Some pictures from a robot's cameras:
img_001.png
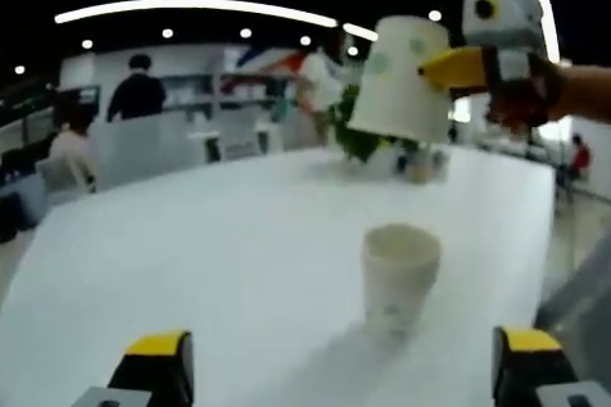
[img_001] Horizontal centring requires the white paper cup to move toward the left.
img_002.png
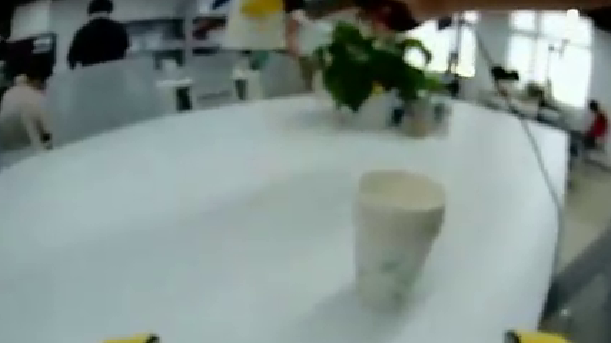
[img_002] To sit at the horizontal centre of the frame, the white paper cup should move left.
